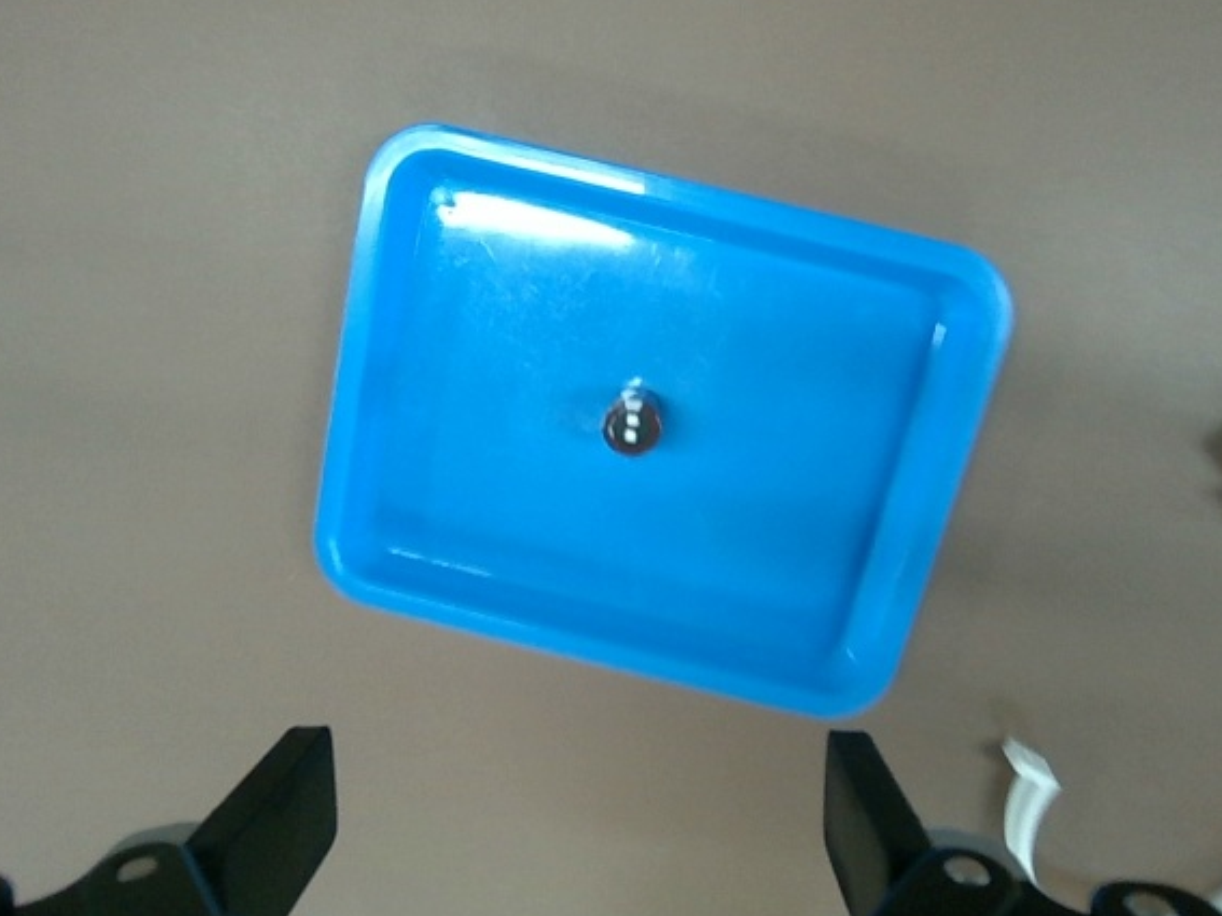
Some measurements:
<question>If someone assumed the capacitor was exactly as large as the blue tray at (399, 561), would they overestimate or underestimate the size of the capacitor?</question>
<answer>Overestimate.</answer>
<question>Which of the blue tray at (399, 561) or the capacitor would a compact lightbox less easily hold for photographing?</question>
<answer>The blue tray.</answer>
<question>If the left half of the photo were blacked out, could you still see the part of the blue tray at (399, 561)?</question>
<answer>No.</answer>
